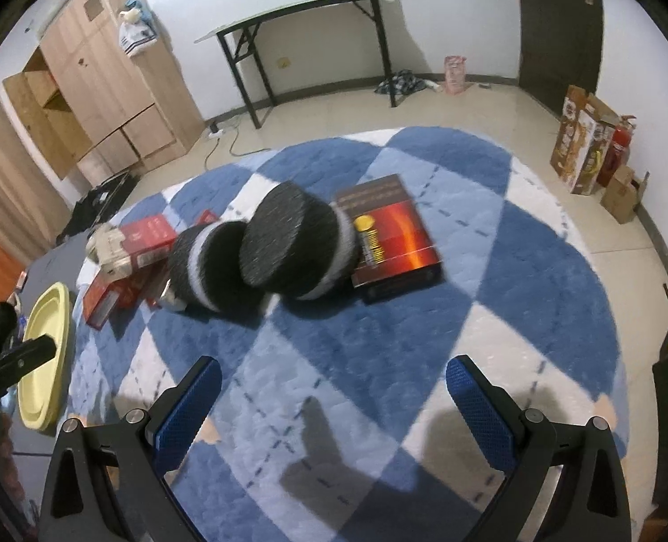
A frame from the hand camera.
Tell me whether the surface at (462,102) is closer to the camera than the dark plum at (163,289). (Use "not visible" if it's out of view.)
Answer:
not visible
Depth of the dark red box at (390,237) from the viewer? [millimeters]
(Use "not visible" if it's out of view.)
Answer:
199 millimetres.
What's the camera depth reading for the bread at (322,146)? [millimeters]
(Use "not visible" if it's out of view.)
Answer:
not visible
